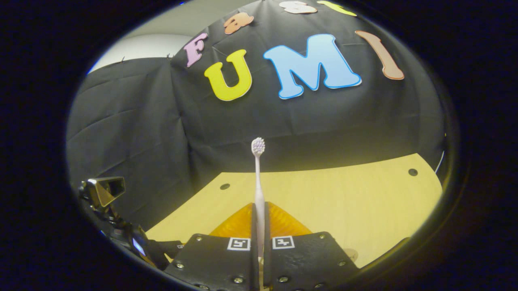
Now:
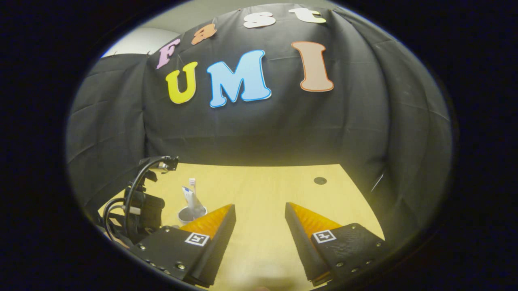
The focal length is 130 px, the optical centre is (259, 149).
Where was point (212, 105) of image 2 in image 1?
[282, 96]
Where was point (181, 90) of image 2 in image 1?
[230, 84]
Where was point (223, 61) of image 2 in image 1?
[284, 45]
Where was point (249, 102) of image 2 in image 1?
[336, 90]
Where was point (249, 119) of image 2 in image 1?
[339, 111]
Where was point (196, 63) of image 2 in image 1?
[243, 51]
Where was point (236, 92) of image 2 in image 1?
[317, 79]
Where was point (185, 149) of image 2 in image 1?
[248, 155]
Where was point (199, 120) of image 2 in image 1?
[266, 117]
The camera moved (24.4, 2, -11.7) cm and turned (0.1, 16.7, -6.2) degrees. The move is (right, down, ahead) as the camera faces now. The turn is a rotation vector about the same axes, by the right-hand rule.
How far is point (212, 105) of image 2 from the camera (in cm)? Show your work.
Match in image 1: (282, 96)
Lens distortion: too large to triangulate
Depth ≈ 66.9 cm
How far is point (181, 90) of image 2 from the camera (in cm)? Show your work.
Match in image 1: (230, 84)
Lens distortion: too large to triangulate
Depth ≈ 69.1 cm
